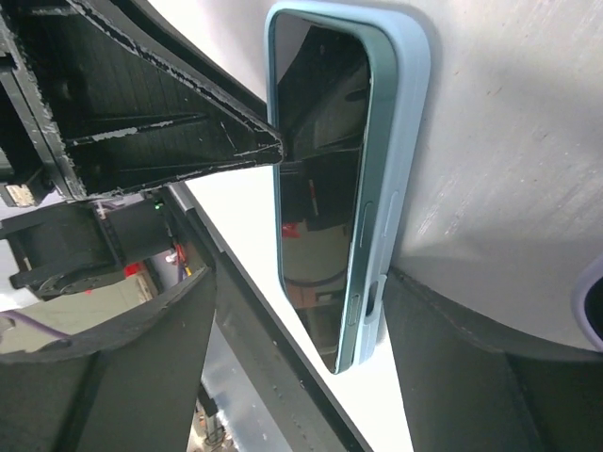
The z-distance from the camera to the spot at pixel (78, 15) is 4.4 inches.
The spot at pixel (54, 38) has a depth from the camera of 4.5 inches.
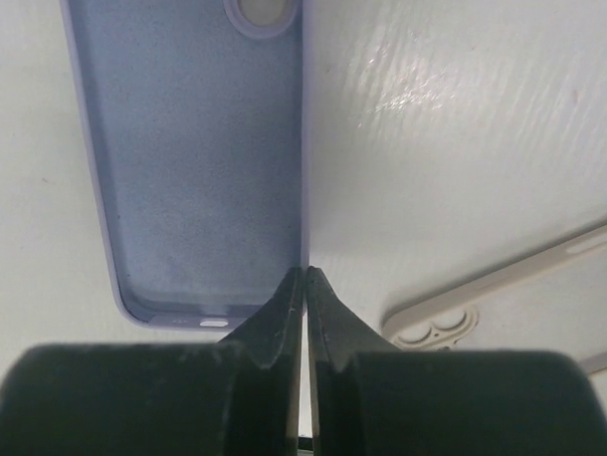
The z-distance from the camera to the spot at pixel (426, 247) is 6.5 inches.
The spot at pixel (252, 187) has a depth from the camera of 5.9 inches.
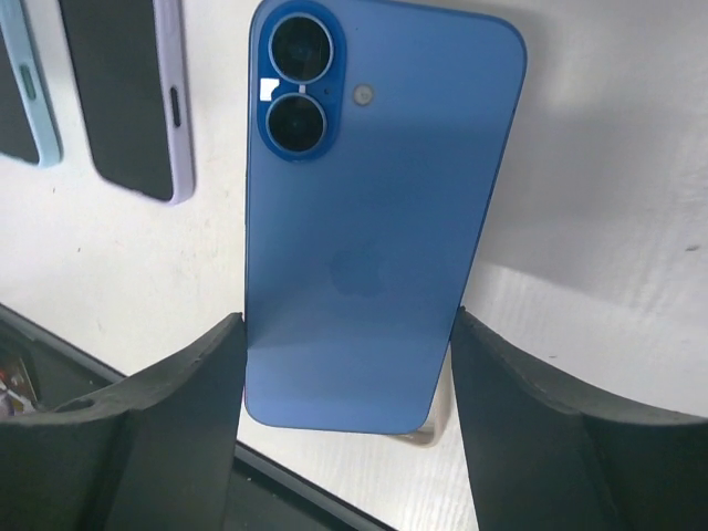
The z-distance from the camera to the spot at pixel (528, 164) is 5.9 inches.
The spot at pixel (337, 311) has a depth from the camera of 5.6 inches.
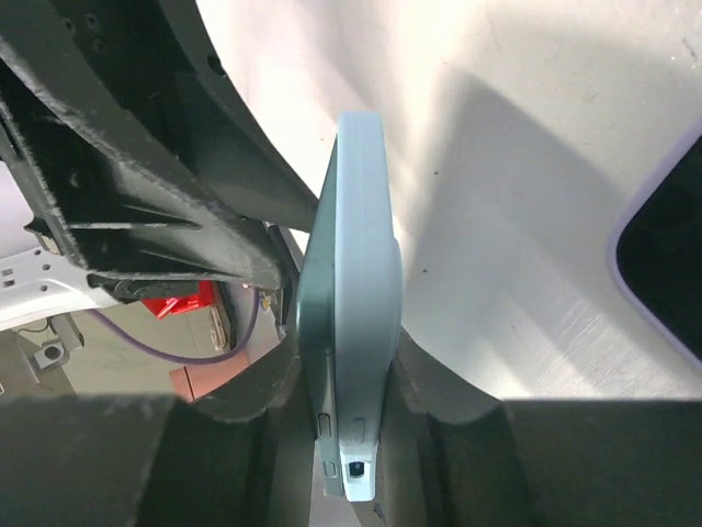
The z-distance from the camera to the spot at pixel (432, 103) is 6.3 inches.
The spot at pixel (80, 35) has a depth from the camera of 5.5 inches.
